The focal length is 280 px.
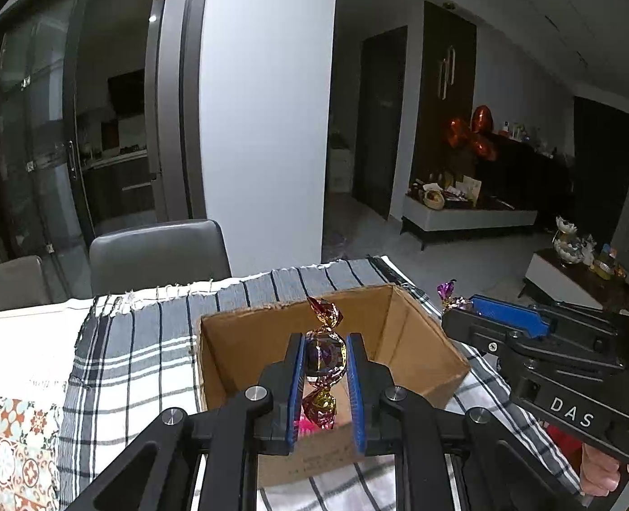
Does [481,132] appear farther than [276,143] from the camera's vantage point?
Yes

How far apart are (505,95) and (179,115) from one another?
311.5cm

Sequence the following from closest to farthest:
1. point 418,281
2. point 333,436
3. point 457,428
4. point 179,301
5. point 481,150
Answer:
point 457,428 < point 333,436 < point 179,301 < point 418,281 < point 481,150

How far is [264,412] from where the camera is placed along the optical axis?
0.072 m

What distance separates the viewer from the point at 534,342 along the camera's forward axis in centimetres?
9.2

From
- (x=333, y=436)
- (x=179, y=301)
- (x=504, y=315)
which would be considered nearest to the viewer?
(x=504, y=315)

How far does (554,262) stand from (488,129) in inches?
59.87

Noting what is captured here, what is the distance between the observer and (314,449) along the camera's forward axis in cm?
18.0

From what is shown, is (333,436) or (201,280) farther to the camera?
(201,280)

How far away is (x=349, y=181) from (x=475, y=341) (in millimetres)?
3571

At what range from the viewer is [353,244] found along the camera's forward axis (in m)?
2.341

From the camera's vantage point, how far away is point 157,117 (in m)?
1.142

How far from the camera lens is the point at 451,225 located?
2.241m

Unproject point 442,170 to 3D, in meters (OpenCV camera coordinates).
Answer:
(1.205, -0.827, 2.356)

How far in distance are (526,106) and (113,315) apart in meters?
3.966

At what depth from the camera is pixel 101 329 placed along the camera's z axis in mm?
416

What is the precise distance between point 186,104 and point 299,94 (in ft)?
1.658

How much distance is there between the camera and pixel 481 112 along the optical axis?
2089 mm

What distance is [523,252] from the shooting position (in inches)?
95.17

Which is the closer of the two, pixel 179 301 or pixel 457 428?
pixel 457 428

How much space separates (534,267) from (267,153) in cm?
187.3

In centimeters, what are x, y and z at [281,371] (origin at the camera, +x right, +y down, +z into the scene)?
(-1.2, 4.0, 9.1)

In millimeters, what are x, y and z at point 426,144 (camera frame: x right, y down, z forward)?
(996, -1018, 2216)
